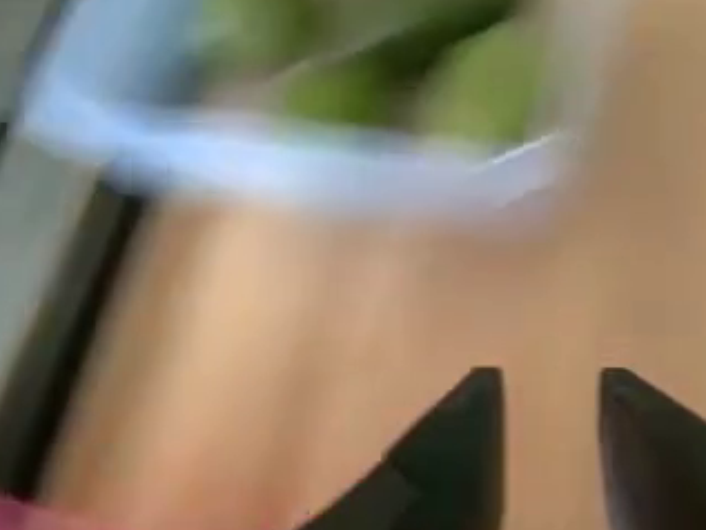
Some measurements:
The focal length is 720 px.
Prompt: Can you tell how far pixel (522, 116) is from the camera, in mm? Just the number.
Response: 217

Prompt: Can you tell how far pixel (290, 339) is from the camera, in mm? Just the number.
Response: 262

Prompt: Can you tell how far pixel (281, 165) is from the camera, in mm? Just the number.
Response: 218

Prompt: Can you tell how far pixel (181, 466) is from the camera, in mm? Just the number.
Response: 258

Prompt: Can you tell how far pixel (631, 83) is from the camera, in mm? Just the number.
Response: 248

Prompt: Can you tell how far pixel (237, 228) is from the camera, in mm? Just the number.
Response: 292

